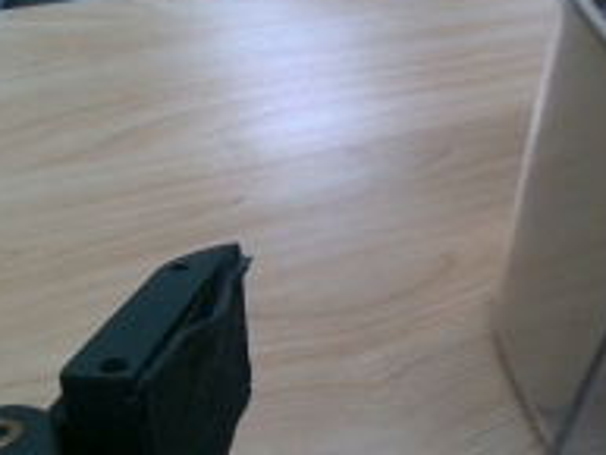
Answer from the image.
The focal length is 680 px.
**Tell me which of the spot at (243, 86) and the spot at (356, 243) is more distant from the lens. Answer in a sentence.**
Of the spot at (243, 86) and the spot at (356, 243), the camera is farther from the spot at (243, 86).

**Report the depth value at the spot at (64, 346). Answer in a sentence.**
The range from the camera to the spot at (64, 346) is 259 mm.

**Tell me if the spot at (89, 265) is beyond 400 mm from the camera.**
no

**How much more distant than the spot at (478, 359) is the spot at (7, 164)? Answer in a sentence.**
How much farther the spot at (7, 164) is than the spot at (478, 359) from the camera: 88 mm.

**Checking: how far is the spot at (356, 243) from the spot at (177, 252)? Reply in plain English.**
Straight-line distance, the spot at (356, 243) to the spot at (177, 252): 73 mm.

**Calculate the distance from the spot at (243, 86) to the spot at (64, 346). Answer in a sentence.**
Measured point to point, the spot at (243, 86) and the spot at (64, 346) are 166 mm apart.

